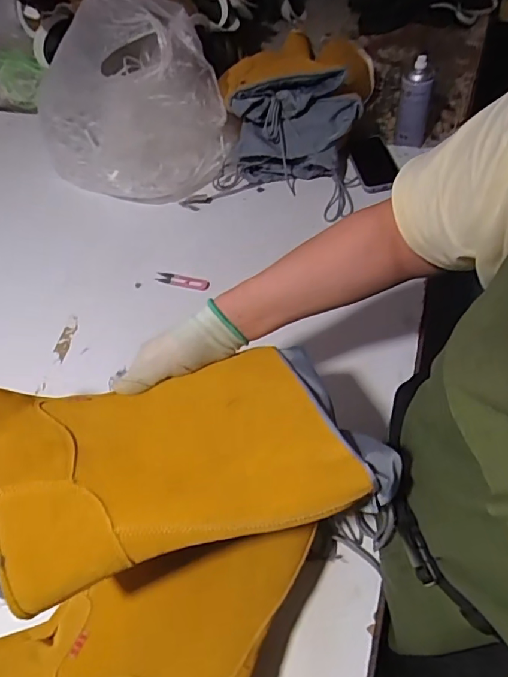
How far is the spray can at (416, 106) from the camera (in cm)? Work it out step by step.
Edges: (423, 53), (407, 146)
Physical size ≈ 19.7 cm
Apparent size = √((423 - 407)² + (146 - 53)²) = 94 px
Focal length ≈ 480 px
Depth = focal length × physical size / apparent size = 480 × 19.7 / 94 = 100.6 cm
